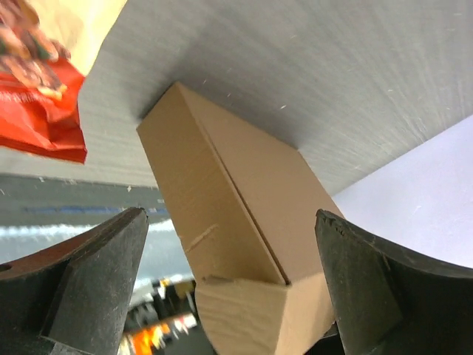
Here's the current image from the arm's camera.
1. How far must the fingertips go to be at the snack bag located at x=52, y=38? Answer in m. Answer in a sentence.
The gap from the gripper tips to the snack bag is around 0.120 meters.
2. How far must the fingertips go to be at the box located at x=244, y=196? Answer in m. Answer in a sentence.
The gap from the gripper tips to the box is around 0.050 meters.
